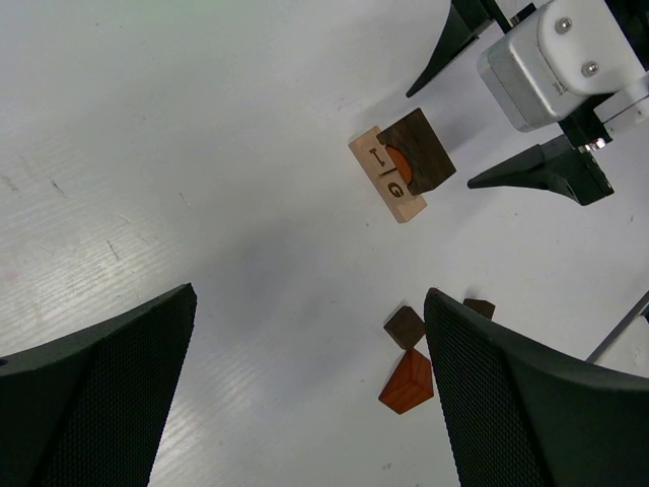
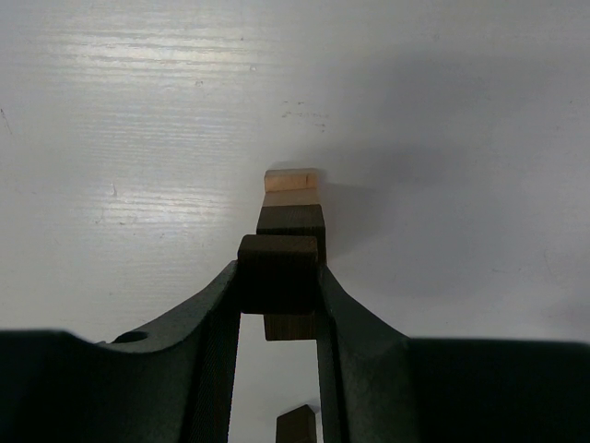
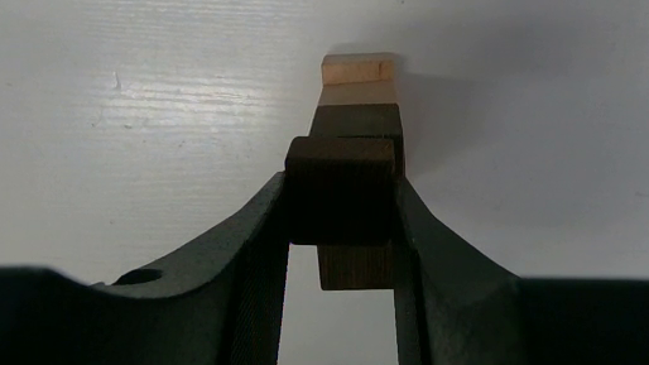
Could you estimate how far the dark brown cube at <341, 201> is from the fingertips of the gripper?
0.010 m

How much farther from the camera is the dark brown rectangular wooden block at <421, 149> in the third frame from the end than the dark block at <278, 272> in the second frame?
0.170 m

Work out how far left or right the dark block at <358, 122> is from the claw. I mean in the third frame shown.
0.004 m right

